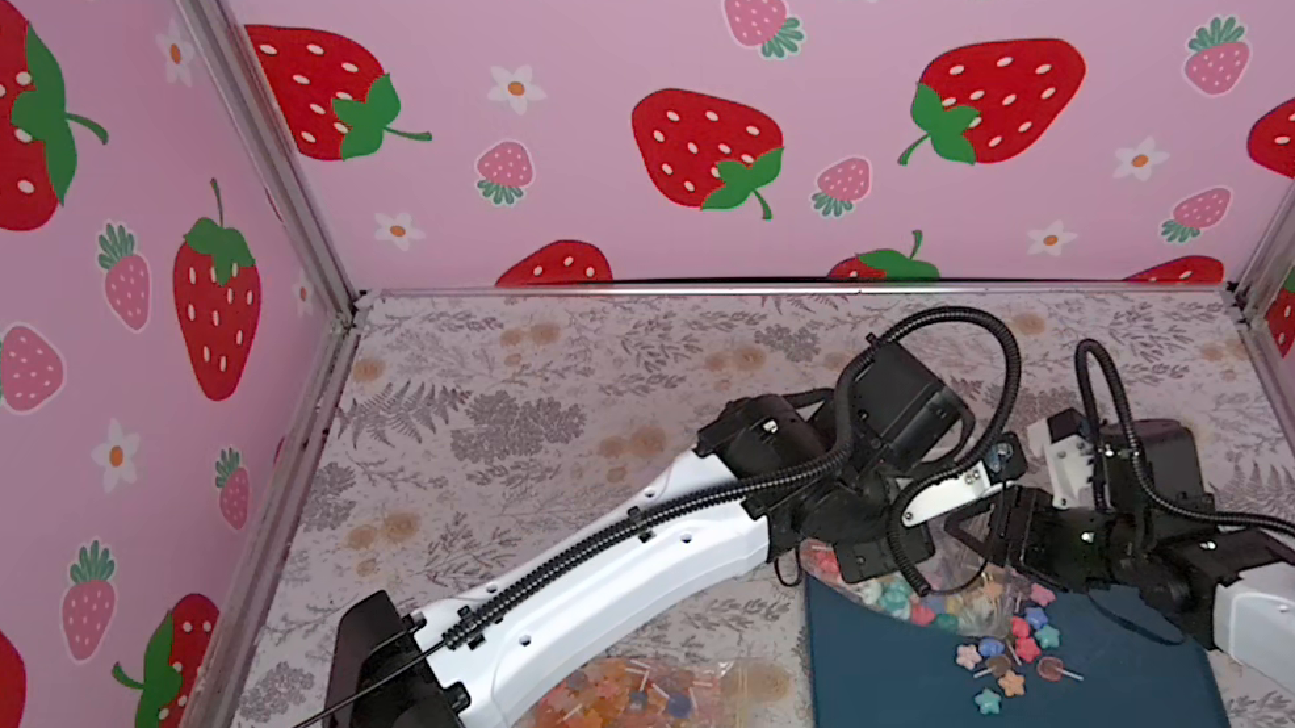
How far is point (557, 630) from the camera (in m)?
0.464
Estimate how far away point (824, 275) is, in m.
1.292
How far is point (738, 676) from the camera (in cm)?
91.5
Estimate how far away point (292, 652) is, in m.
0.943
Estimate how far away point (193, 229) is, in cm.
96.1
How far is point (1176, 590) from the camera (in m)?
0.637
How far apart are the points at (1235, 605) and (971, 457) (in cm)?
18.3
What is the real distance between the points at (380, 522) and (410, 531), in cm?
3.5
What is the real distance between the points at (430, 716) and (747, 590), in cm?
56.6
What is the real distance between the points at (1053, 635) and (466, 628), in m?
0.647
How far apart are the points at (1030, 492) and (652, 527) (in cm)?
39.8
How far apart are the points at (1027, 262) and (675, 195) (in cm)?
47.2
